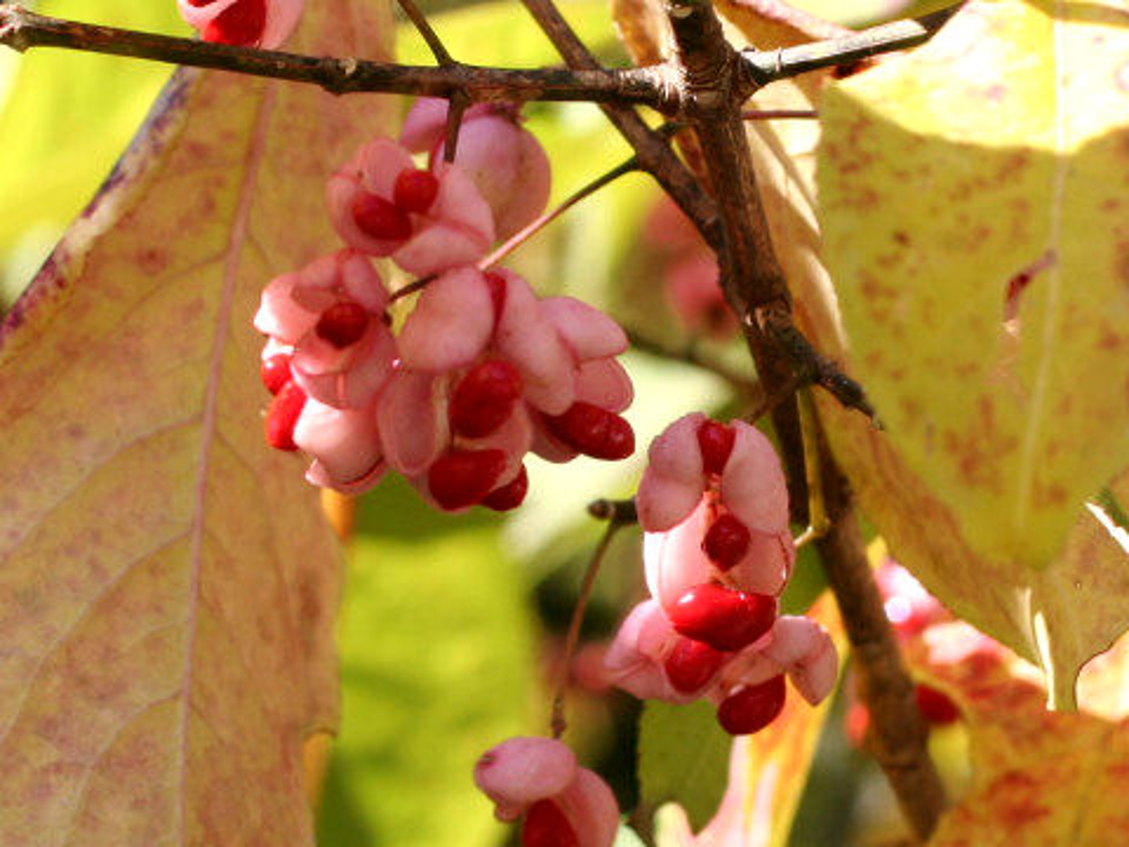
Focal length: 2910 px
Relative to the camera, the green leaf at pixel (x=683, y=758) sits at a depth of 200 millimeters.
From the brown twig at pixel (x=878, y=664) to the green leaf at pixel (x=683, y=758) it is 15 millimeters.
